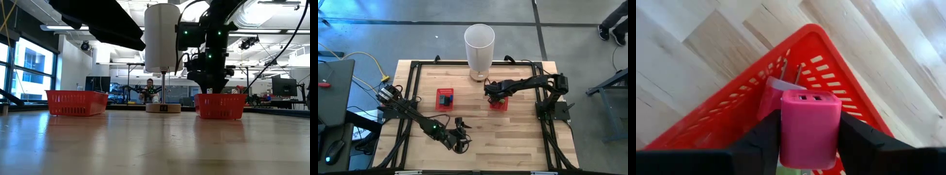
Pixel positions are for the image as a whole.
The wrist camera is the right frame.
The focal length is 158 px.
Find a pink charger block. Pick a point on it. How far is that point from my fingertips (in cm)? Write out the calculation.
Where the fingertips would meet: at (810, 114), depth ≈ 10.9 cm
Pink charger block: at (809, 127), depth ≈ 8.4 cm
Forward = object depth − fingertip depth = 8.4 − 10.9 = -2.5 cm
Right of the fingertips ≈ -0.3 cm
Down from the fingertips ≈ 0.3 cm
Straight-line distance = √(forward² + right² + down²) = √((-2.5)² + (-0.3)² + 0.3²) = 2.5 cm
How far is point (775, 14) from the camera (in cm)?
13.4
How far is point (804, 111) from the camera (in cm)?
8.3
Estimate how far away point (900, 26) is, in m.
0.161
